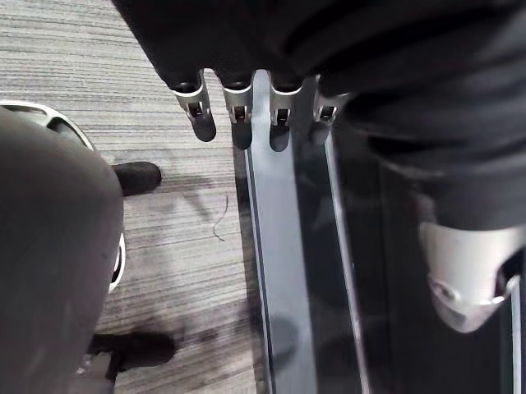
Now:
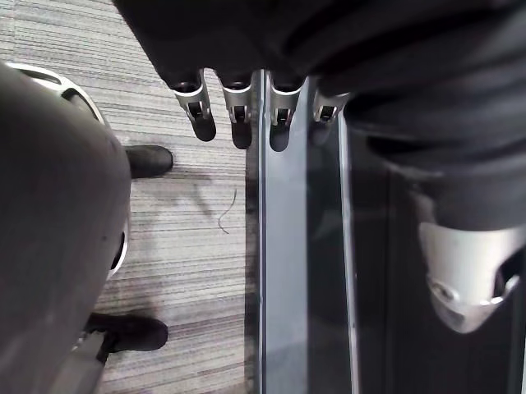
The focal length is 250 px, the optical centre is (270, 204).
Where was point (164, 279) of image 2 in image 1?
[165, 293]
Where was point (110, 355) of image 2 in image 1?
[119, 373]
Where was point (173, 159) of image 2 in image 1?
[161, 173]
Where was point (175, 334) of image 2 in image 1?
[181, 346]
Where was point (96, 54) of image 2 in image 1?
[72, 77]
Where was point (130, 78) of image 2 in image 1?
[108, 97]
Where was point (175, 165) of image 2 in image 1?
[163, 179]
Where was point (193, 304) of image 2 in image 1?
[196, 314]
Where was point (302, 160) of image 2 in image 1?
[289, 161]
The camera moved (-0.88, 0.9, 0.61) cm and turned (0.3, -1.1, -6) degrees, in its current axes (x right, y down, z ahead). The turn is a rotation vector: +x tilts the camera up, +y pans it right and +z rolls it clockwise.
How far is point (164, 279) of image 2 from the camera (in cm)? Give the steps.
Same point in image 1: (165, 293)
Lens distortion: small
Without the rotation = (165, 293) rotated by (-0.3, 1.1, 6) degrees = (162, 283)
Shift in y = 283 - 279 = 4 px, too small to triangulate
Estimated depth ≈ 56.2 cm
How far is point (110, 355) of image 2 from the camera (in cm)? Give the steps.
Same point in image 1: (119, 373)
Lens distortion: small
Without the rotation = (119, 373) rotated by (-0.3, 1.1, 6) degrees = (108, 357)
Shift in x = 108 - 110 = -2 px, too small to triangulate
Estimated depth ≈ 53.6 cm
